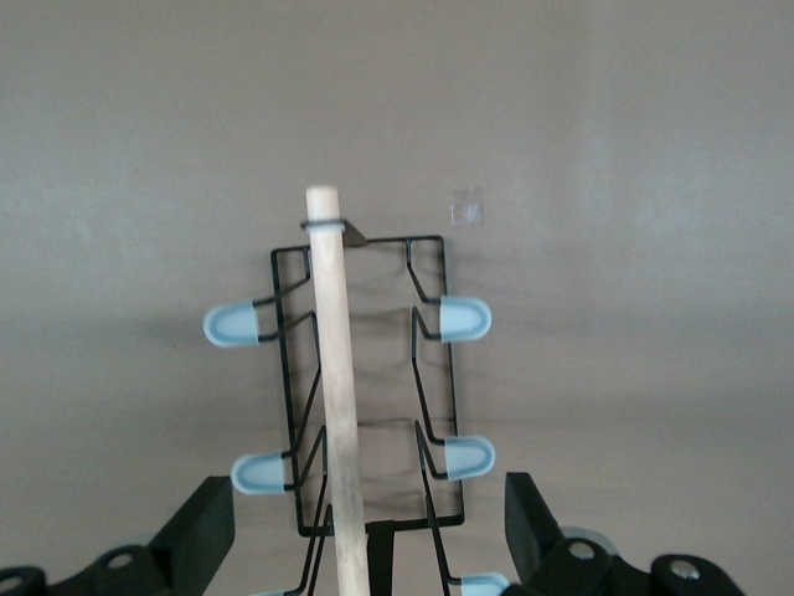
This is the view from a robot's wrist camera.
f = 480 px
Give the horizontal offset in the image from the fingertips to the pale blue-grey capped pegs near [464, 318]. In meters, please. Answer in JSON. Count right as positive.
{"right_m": 0.040}

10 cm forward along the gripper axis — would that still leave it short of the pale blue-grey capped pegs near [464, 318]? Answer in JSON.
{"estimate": false}

